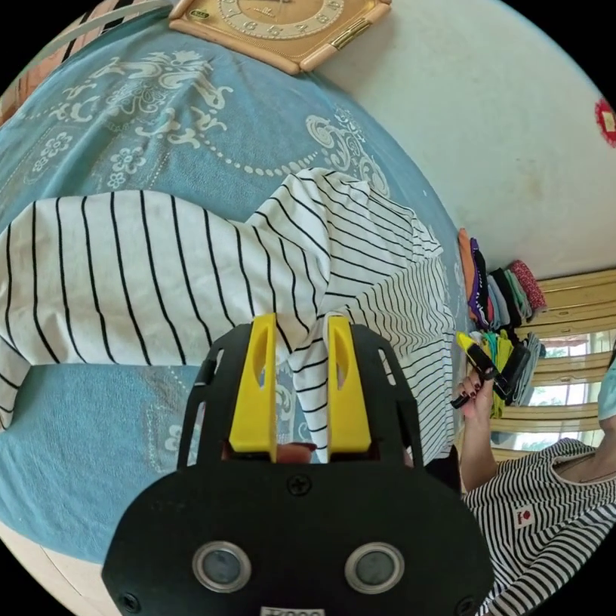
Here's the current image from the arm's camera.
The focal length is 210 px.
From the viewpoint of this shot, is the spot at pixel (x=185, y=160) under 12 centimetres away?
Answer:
No.
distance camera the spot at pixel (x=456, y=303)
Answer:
Somewhere near 105.1 centimetres.
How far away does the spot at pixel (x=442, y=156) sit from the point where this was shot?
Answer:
The depth is 89.5 centimetres.
